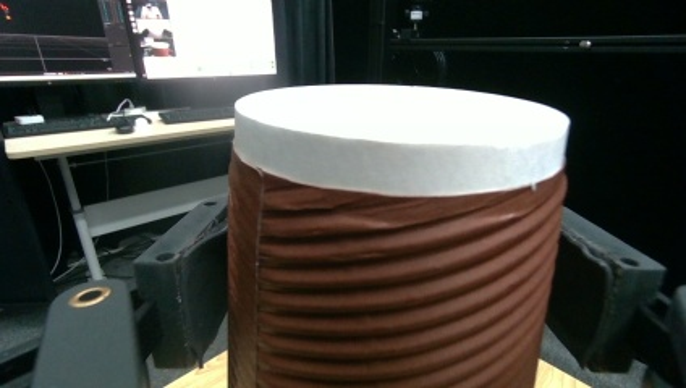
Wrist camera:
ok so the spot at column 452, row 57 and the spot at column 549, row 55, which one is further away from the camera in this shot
The spot at column 452, row 57.

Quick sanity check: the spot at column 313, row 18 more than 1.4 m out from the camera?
Yes.

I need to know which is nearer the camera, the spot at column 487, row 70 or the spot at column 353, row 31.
The spot at column 487, row 70.

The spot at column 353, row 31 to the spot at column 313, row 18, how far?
0.24 m.

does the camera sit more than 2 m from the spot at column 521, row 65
No.

